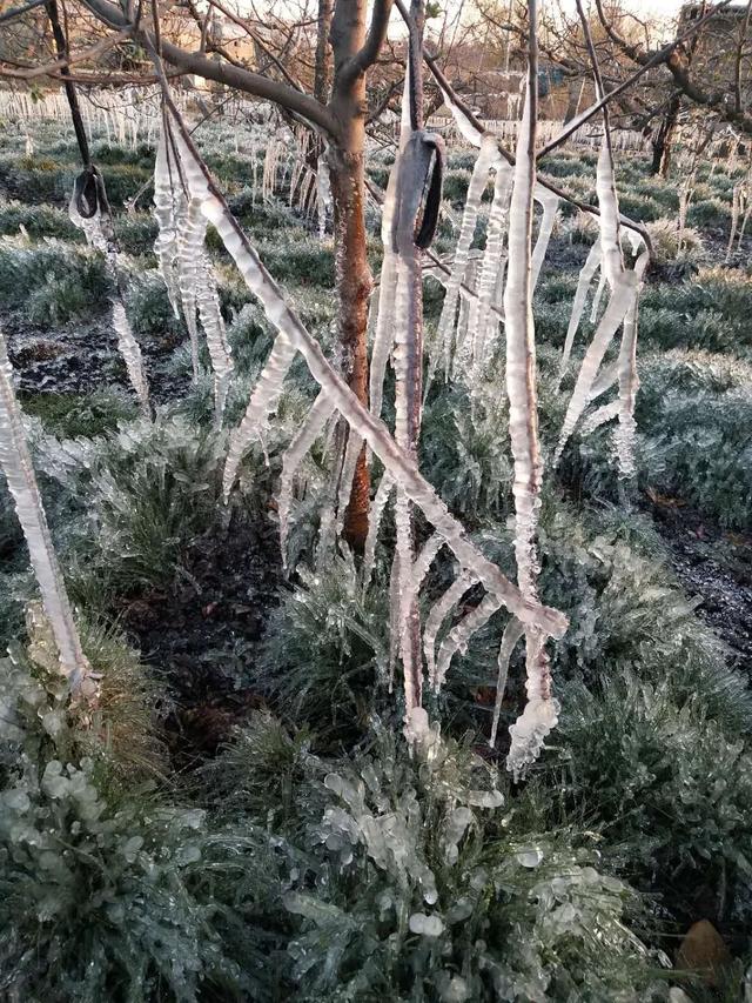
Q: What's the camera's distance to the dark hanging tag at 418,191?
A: about 68 centimetres
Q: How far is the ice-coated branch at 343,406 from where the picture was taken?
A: about 69 centimetres
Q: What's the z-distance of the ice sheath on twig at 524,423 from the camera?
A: about 73 centimetres
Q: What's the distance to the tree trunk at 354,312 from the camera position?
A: about 136 centimetres
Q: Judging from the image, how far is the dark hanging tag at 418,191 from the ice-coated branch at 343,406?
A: about 20 centimetres
